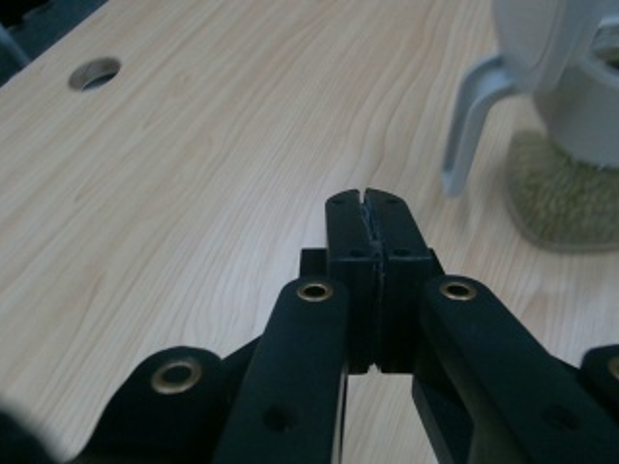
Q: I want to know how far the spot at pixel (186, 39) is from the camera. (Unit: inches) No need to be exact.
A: 16 inches, roughly.
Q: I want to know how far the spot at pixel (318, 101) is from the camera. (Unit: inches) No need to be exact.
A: 12 inches, roughly.
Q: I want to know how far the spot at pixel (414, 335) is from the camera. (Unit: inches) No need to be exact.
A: 3 inches, roughly.
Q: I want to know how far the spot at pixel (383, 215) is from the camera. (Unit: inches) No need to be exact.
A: 4 inches, roughly.
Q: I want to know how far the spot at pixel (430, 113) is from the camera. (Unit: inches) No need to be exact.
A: 11 inches, roughly.
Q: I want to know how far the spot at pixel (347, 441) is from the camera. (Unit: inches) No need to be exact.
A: 7 inches, roughly.
